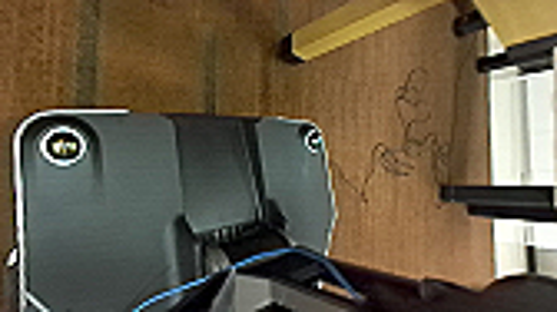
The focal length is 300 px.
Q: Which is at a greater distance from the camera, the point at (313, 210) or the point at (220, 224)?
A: the point at (313, 210)
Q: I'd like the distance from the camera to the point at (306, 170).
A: approx. 76.5 cm
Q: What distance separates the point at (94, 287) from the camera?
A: approx. 44.7 cm
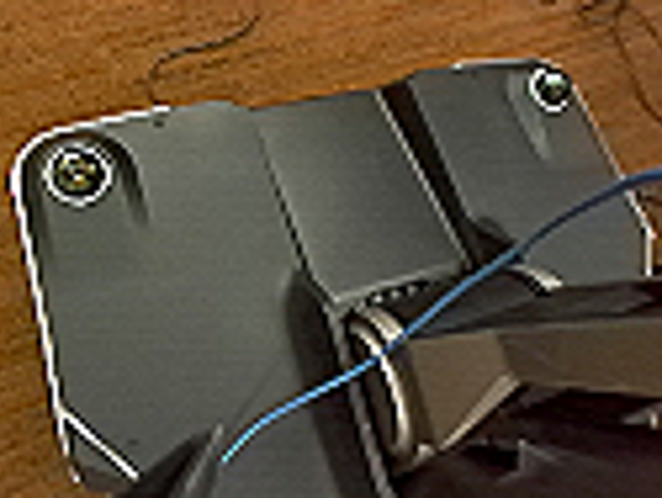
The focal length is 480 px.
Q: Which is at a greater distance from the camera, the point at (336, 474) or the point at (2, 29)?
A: the point at (2, 29)
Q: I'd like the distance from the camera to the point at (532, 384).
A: approx. 27.1 cm
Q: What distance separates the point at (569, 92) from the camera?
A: approx. 61.0 cm
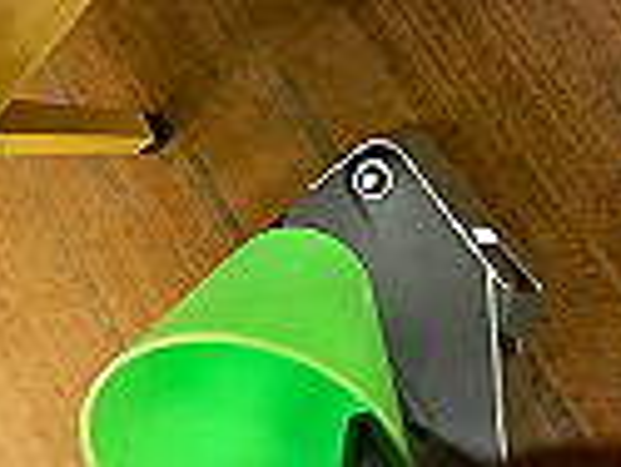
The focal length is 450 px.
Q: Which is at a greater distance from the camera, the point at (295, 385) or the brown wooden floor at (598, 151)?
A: the brown wooden floor at (598, 151)
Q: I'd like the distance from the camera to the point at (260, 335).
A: approx. 11.4 cm
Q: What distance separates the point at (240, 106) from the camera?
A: approx. 104.6 cm
